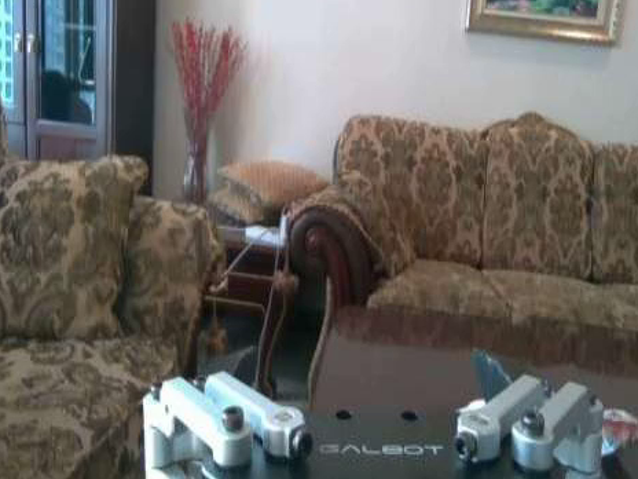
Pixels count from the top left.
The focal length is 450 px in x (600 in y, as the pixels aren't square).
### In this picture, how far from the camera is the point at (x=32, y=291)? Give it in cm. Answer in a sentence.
The distance between the lens and the point at (x=32, y=291) is 112.4 centimeters.

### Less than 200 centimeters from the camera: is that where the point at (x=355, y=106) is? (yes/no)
no

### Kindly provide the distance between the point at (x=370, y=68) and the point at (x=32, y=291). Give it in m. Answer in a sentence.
The point at (x=370, y=68) and the point at (x=32, y=291) are 1.915 meters apart.

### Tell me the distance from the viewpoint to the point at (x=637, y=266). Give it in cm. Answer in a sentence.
The point at (x=637, y=266) has a depth from the camera of 206.7 centimeters.

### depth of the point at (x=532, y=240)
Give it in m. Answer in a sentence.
From where the picture was taken, the point at (x=532, y=240) is about 2.158 meters away.

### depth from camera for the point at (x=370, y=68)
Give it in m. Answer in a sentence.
The z-distance from the camera to the point at (x=370, y=68) is 2.536 meters.

